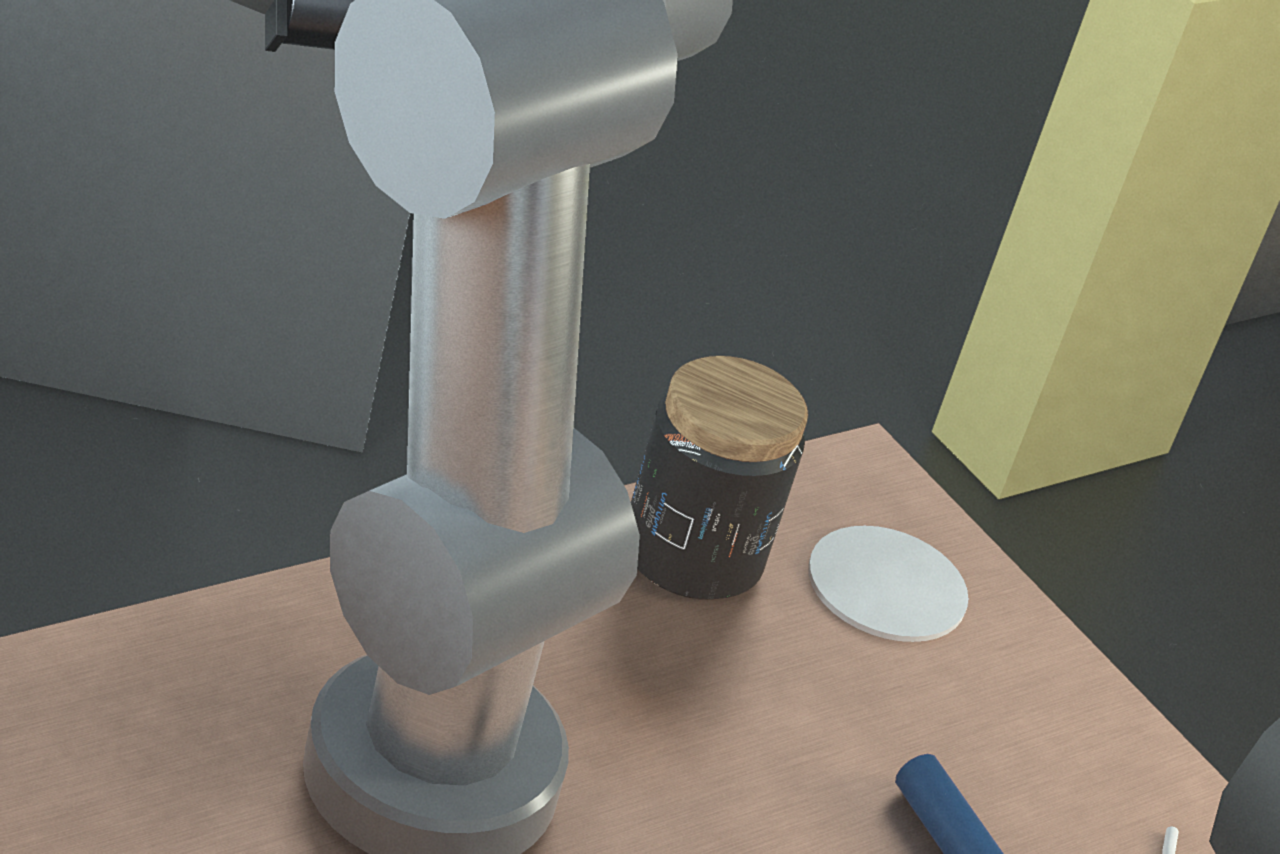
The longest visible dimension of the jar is thirteen centimetres.
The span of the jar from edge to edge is eight centimetres.
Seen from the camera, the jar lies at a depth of one hundred thirty-three centimetres.
